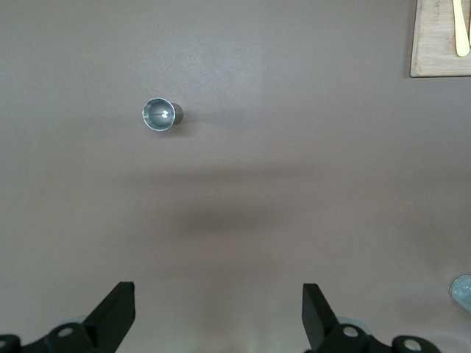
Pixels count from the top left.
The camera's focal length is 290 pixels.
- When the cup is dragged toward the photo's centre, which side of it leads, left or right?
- right
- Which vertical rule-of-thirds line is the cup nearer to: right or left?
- left
